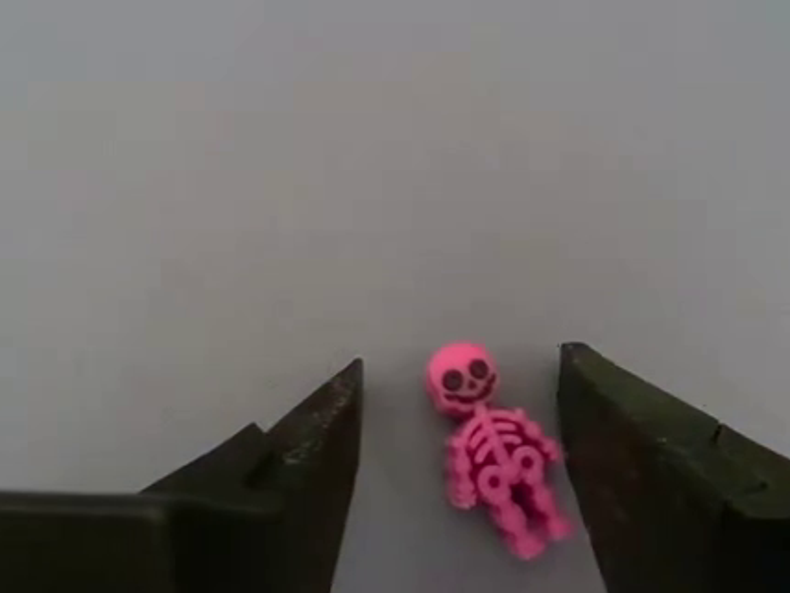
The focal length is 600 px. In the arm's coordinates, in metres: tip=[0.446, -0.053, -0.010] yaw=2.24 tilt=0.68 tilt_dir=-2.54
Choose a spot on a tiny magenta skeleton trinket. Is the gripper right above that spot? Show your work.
Tiny magenta skeleton trinket: at (490, 451)
Going straight down, the gripper lands at: (442, 376)
Error right in the picture: about 0.007 m
Error up in the picture: about -0.014 m
Picture right, in the arm's axes = (cos(yaw), sin(yaw)) = (cos(2.24), sin(2.24)) = (-0.620, 0.784)
Picture up, in the arm's axes = (-sin(yaw), cos(yaw)) = (-0.784, -0.620)
Move = error right * picture right + error up * picture up = 0.007 * (-0.620, 0.784) + (-0.014) * (-0.784, -0.620) = (0.007, 0.014) m
Target = tip + move = (0.446, -0.053) + (0.007, 0.014) = (0.453, -0.039) m
Length of the move = sqrt(0.007^2 + 0.014^2) = 0.016 m
Lined up (within 0.02 m)? 0.016 < 0.02, so yes
